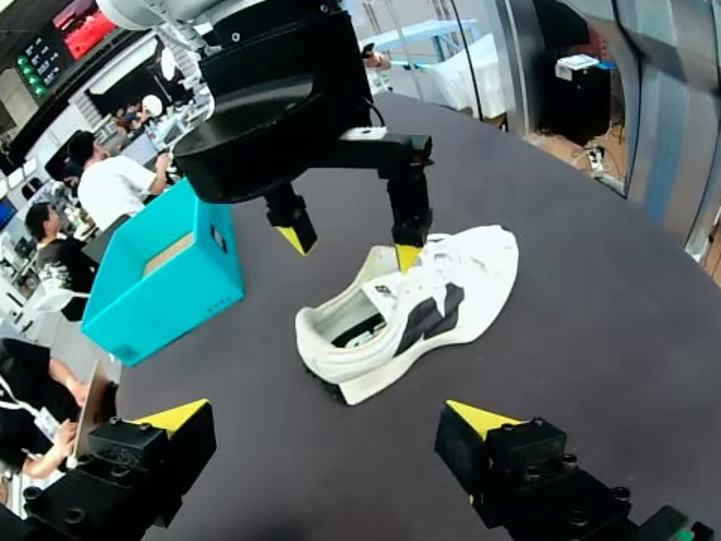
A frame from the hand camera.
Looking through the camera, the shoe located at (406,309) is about 29.2 centimetres away.
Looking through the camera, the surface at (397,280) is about 31.5 centimetres away.
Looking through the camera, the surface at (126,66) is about 427.3 centimetres away.
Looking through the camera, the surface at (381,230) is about 52.0 centimetres away.
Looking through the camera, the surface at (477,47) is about 178.7 centimetres away.
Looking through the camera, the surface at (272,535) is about 24.6 centimetres away.
